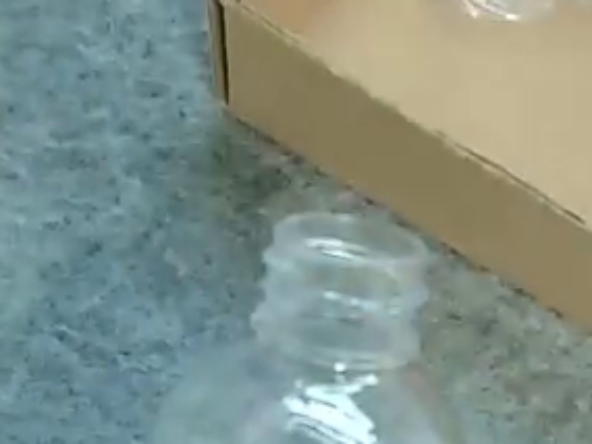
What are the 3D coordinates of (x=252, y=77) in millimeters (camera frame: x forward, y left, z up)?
(191, 9, 28)

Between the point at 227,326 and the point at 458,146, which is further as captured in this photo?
the point at 227,326

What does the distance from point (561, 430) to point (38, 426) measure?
10.3 centimetres

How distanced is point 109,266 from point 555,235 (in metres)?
0.09

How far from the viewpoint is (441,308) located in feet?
0.64

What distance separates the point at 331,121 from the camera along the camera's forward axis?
0.607 feet

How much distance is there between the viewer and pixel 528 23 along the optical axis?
22.4cm

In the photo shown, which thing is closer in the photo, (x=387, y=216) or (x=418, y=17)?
(x=387, y=216)

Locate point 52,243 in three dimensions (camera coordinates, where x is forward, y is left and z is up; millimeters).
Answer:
(197, 50, -5)

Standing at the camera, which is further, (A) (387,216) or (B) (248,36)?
(A) (387,216)

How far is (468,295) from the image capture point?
0.20 m

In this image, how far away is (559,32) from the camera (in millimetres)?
223

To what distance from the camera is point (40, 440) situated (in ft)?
0.59

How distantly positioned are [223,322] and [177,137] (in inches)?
1.74

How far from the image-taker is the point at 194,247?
19.8cm

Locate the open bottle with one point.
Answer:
(347, 291)

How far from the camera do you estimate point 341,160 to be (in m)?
0.20

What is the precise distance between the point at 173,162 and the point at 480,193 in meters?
0.07
